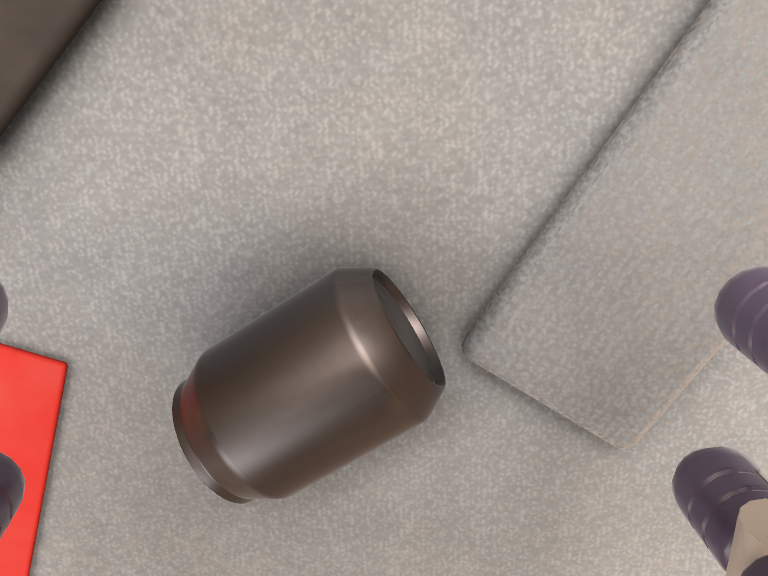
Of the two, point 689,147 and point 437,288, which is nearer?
point 689,147

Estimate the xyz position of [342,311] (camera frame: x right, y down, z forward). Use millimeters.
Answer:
(-14, 8, 225)

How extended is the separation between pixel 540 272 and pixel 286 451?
0.385 ft

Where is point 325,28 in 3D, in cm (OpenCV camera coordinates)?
(-2.2, -9.6, 24.7)

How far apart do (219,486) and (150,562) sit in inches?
4.66

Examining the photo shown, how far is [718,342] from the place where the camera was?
0.269 m

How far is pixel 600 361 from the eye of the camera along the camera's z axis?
0.894ft

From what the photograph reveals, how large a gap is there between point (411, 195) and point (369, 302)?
2.33 inches

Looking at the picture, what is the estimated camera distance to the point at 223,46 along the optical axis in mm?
249

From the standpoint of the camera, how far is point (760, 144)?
243mm

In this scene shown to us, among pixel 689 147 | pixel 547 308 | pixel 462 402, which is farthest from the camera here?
pixel 462 402

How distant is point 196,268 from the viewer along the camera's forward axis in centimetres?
27.8

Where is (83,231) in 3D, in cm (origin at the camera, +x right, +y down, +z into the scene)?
(-12.3, -2.3, 27.4)

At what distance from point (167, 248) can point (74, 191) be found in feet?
0.139

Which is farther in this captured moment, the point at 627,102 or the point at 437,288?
the point at 437,288

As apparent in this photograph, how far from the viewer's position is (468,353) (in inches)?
10.81

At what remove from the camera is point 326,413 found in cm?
22.5

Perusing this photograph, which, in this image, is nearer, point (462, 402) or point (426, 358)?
point (426, 358)

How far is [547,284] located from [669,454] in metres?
0.108

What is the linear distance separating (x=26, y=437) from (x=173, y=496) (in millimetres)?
70

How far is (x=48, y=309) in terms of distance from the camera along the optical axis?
285mm

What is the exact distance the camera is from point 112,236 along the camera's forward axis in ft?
0.899

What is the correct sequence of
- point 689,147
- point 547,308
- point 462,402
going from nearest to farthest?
point 689,147 < point 547,308 < point 462,402
